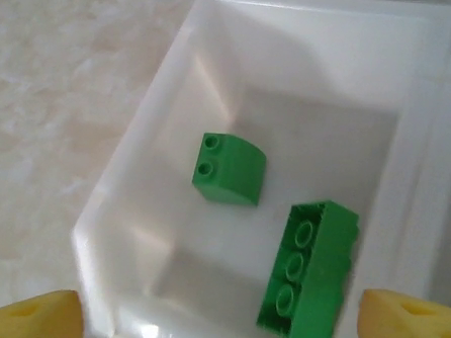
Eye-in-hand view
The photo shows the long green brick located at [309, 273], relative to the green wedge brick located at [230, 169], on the right.
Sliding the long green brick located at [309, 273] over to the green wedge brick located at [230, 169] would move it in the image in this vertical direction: up.
